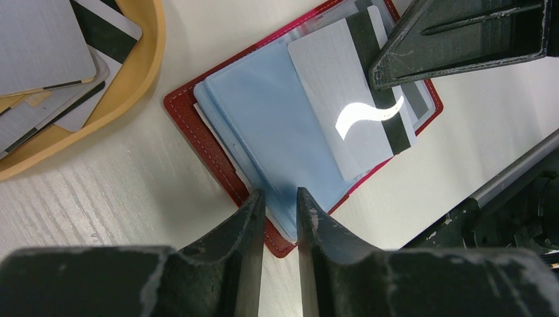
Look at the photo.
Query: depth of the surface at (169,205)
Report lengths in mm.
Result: 136
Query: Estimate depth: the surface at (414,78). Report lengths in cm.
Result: 15.7
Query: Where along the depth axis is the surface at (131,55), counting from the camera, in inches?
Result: 4.9
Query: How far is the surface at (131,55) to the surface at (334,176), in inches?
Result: 4.6
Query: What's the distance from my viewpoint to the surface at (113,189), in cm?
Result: 12.7
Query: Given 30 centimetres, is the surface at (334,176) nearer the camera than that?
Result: yes
